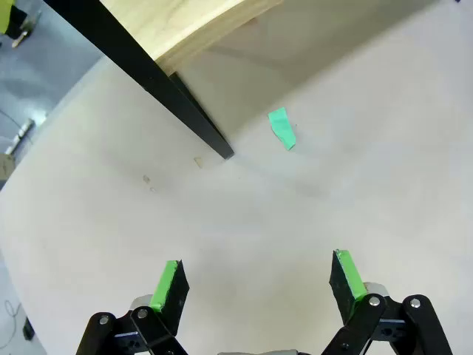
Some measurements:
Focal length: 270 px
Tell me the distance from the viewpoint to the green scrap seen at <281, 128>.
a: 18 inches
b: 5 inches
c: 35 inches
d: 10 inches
d
